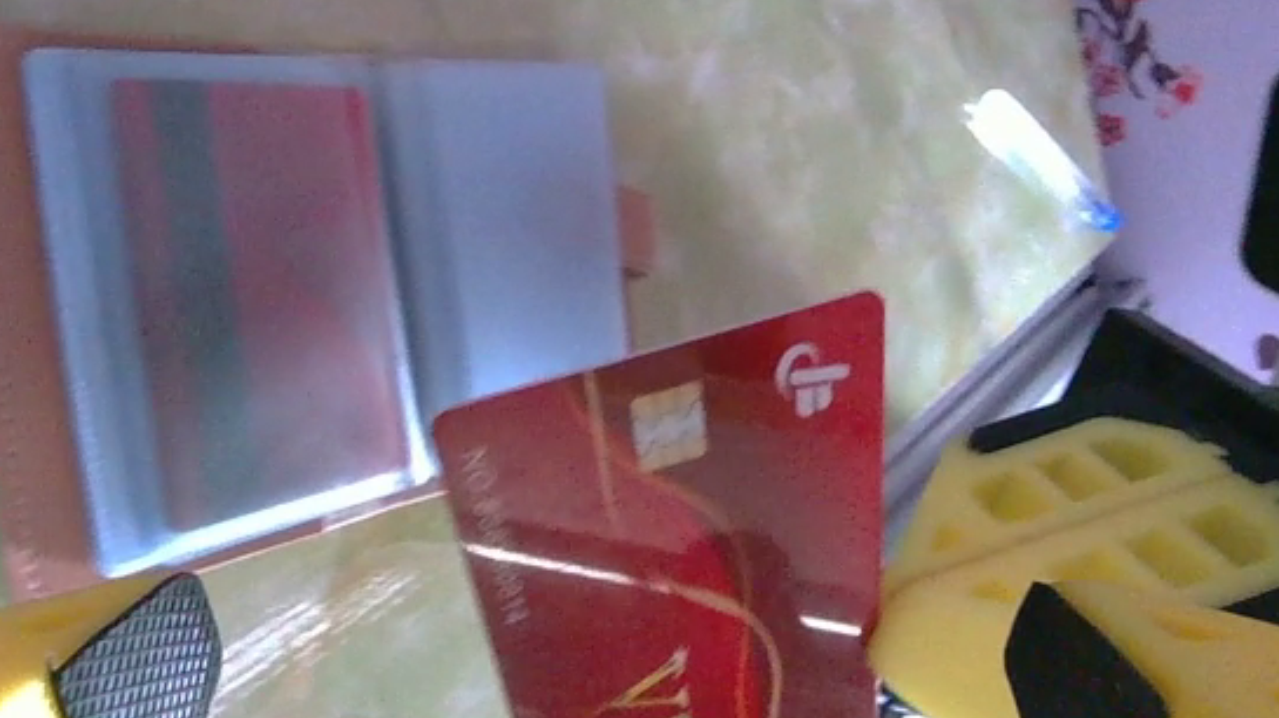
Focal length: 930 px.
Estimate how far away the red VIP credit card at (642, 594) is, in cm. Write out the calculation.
True size ≈ 5.2 cm
Edge pixels: (491, 638), (881, 527)
Size in the image = √((881 - 491)² + (638 - 527)²) = 405 px
Depth = focal length · true size / size in the image = 930 · 5.2 / 405 = 11.9 cm
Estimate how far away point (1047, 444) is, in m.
0.155
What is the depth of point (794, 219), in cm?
33.4
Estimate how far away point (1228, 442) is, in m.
0.156
